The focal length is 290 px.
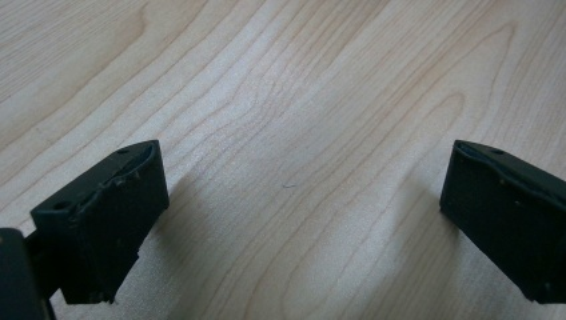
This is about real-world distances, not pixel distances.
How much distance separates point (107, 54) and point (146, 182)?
0.256 ft

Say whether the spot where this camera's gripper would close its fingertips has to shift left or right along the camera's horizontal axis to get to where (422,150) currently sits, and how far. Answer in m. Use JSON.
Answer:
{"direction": "right", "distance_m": 0.040}

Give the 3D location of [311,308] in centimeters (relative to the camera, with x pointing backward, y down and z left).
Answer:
(-8.4, 4.3, -0.8)

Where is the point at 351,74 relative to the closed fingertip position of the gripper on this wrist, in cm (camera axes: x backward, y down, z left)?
(-0.5, -3.7, -1.8)

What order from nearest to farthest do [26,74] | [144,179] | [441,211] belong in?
1. [144,179]
2. [441,211]
3. [26,74]

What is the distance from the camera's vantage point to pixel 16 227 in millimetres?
92

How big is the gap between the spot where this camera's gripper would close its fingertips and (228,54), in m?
0.06

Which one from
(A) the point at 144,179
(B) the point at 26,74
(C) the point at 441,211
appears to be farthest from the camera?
(B) the point at 26,74

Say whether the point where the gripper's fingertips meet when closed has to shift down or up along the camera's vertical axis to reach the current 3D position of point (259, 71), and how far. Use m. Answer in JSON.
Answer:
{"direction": "up", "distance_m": 0.038}

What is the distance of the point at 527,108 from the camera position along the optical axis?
110 mm

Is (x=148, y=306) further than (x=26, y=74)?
No

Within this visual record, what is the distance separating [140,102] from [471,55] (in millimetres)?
136

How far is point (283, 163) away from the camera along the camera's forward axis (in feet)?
0.33

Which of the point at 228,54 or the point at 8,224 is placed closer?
the point at 8,224

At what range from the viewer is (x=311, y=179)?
99mm

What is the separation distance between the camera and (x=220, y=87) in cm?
11.3

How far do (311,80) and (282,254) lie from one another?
6.7 cm

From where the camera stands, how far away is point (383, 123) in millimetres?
108

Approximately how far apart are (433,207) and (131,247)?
9.0 centimetres

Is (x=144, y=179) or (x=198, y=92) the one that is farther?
(x=198, y=92)

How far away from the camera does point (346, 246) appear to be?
0.09 meters

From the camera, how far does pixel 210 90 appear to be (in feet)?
0.37

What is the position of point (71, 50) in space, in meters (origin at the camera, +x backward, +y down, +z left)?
(-0.121, -0.046, 0.089)

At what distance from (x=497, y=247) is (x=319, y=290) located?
47 millimetres

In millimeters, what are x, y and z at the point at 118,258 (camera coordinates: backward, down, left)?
(-63, 21, 36)

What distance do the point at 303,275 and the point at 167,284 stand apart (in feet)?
0.13

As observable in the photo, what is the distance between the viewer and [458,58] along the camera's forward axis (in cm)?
12.0
